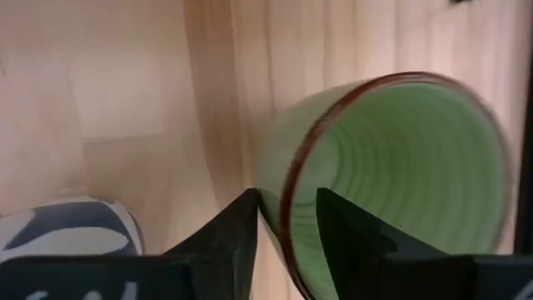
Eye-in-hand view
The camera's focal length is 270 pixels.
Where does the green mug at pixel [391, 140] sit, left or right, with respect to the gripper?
right
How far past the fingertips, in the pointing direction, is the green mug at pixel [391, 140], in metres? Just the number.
0.029
